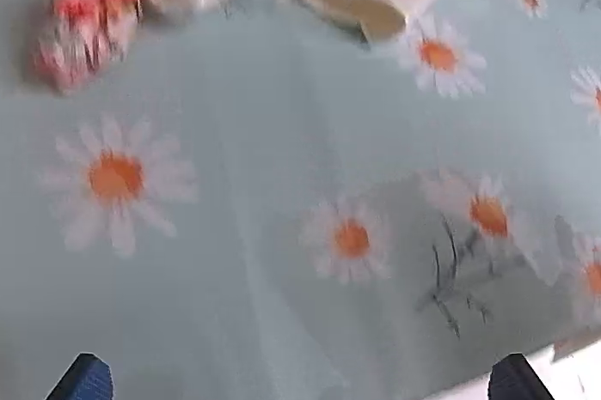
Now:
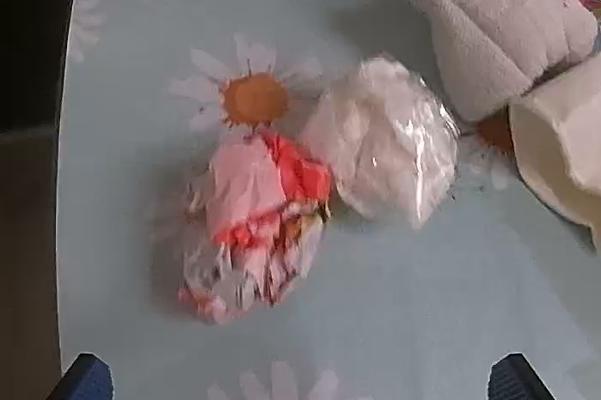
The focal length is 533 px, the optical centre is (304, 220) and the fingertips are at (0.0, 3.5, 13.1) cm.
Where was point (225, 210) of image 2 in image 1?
out of view
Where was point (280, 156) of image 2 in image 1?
out of view
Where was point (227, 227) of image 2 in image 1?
[64, 2]
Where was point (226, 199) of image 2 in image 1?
out of view
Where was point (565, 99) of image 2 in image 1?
out of view
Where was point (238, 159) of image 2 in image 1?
out of view
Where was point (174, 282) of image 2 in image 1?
[31, 57]
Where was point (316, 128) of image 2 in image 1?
out of view
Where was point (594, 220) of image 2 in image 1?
[361, 16]
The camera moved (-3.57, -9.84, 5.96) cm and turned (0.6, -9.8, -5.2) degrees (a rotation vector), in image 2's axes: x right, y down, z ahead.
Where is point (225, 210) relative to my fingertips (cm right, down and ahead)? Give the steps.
Same point in image 1: out of view, so can't triangulate
Depth by eye ~ 15.0 cm
Right of the camera = (x - centre x) * depth / focal length = (225 - 304) * 15.0 / 533 = -2.2 cm
Down from the camera = (y - centre y) * depth / focal length = (210 - 220) * 15.0 / 533 = -0.3 cm
Offset = (right, down, depth) - fingertips = (-2.2, -0.3, 15.0) - (0.0, 3.5, 13.1) = (-2.2, -3.8, 1.9) cm
Would the fingertips close on that exact spot? no
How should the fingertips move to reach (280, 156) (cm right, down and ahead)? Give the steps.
Same point in image 1: out of view, so can't triangulate
Depth by eye ~ 17.1 cm
Right of the camera = (x - centre x) * depth / focal length = (280 - 304) * 17.1 / 533 = -0.8 cm
Down from the camera = (y - centre y) * depth / focal length = (156 - 220) * 17.1 / 533 = -2.1 cm
Offset = (right, down, depth) - fingertips = (-0.8, -2.1, 17.1) - (0.0, 3.5, 13.1) = (-0.8, -5.6, 4.0) cm
Would the fingertips close on that exact spot? no
